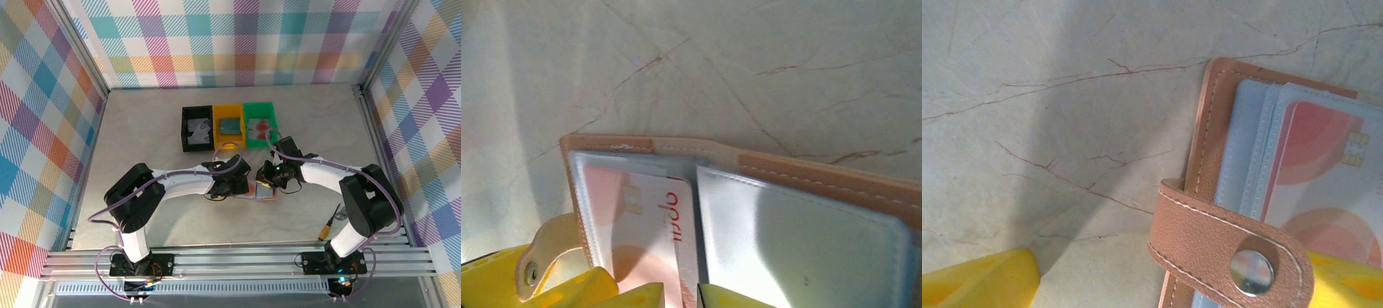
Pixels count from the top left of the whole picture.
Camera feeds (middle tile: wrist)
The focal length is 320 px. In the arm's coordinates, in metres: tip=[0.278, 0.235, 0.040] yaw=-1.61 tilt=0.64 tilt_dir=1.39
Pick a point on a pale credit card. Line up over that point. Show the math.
Pale credit card: at (641, 228)
Going straight down, the gripper lands at: (717, 265)
Gap right in the image ≈ -0.031 m
Gap up in the image ≈ 0.006 m
Image right, in the arm's axes = (cos(yaw), sin(yaw)) = (cos(-1.61), sin(-1.61)) = (-0.039, -0.999)
Image up, in the arm's axes = (-sin(yaw), cos(yaw)) = (0.999, -0.039)
Move = gap right * image right + gap up * image up = -0.031 * (-0.039, -0.999) + 0.006 * (0.999, -0.039) = (0.007, 0.031) m
Target = tip + move = (0.278, 0.235) + (0.007, 0.031) = (0.285, 0.266) m
Distance to move = sqrt(0.007^2 + 0.031^2) = 0.032 m
Lined up to begin with (within 0.02 m)? 0.032 >= 0.02, so no
